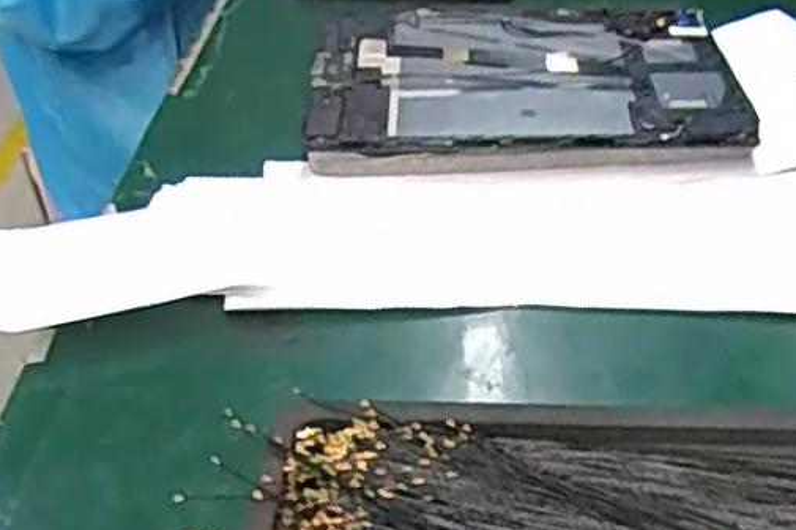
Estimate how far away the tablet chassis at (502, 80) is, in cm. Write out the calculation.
Edge pixels: (303, 120), (755, 108)
True size ≈ 26.7 cm
Size in the image = √((755 - 303)² + (120 - 108)²) = 452 px
Focal length ≈ 1000 px
Distance = focal length · true size / size in the image = 1000 · 26.7 / 452 = 59.1 cm
